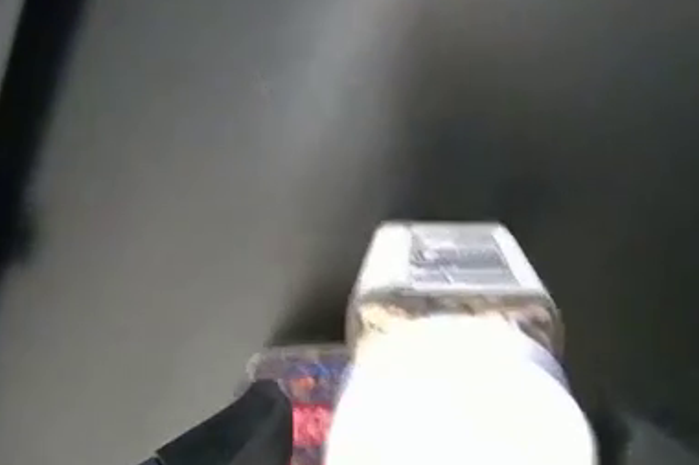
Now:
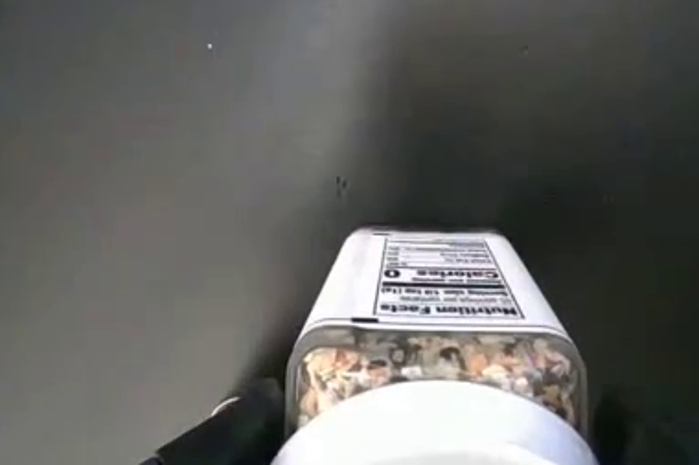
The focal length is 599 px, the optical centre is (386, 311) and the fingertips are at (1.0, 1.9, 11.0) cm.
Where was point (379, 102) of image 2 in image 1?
[398, 112]
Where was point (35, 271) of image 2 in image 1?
[122, 274]
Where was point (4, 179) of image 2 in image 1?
[96, 199]
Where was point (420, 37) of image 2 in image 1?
[439, 46]
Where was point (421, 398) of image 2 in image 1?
[448, 329]
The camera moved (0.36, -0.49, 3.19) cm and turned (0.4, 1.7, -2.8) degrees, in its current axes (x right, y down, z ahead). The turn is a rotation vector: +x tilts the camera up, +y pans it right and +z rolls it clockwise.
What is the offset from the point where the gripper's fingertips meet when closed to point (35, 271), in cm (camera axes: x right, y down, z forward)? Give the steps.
Same point in image 1: (122, 274)
Lens distortion: small
With the camera's turn undone = (122, 274) rotated by (-0.4, -1.7, 2.8) degrees = (103, 264)
Disparity in x = 103 - 35 = 68 px
Pixels from centre = 103 - 386 = -283 px
Depth = (focal length * move right - pixels from centre * move ahead) / disparity = (599 * 0.36 - (-283) * 3.19) / 68 = (215.64 - (-902.77)) / 68 = 1118.41 / 68 = 16.4 cm
Right of the camera = (x - centre x) * depth / focal length = (35 - 386) * 16.4 / 599 = -9.6 cm
Down from the camera = (y - centre y) * depth / focal length = (271 - 311) * 16.4 / 599 = -1.1 cm
From the fingertips = (right, down, depth) - fingertips = (-9.6, -1.1, 16.4) - (1.0, 1.9, 11.0) = (-10.6, -3.0, 5.4) cm
Between the fingers? no
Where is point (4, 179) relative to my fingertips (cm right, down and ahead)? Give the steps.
Same point in image 1: (96, 199)
Lens distortion: small
With the camera's turn undone = (96, 199) rotated by (-0.4, -1.7, 2.8) degrees = (80, 187)
Disparity in x = 80 - 4 = 76 px
Pixels from centre = 80 - 386 = -306 px
Depth = (focal length * move right - pixels from centre * move ahead) / disparity = (599 * 0.36 - (-306) * 3.19) / 76 = (215.64 - (-976.14)) / 76 = 1191.78 / 76 = 15.7 cm
Right of the camera = (x - centre x) * depth / focal length = (4 - 386) * 15.7 / 599 = -10.0 cm
Down from the camera = (y - centre y) * depth / focal length = (179 - 311) * 15.7 / 599 = -3.5 cm
From the fingertips = (right, down, depth) - fingertips = (-10.0, -3.5, 15.7) - (1.0, 1.9, 11.0) = (-11.0, -5.4, 4.7) cm
Between the fingers? no
